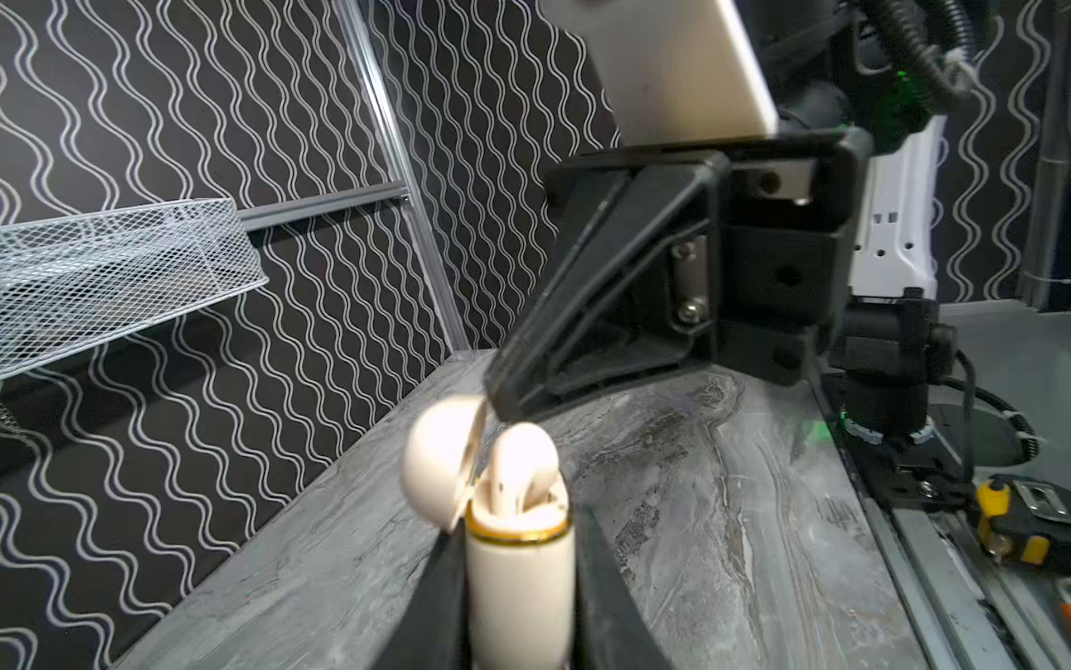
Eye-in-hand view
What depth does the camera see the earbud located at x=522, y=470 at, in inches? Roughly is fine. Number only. 3
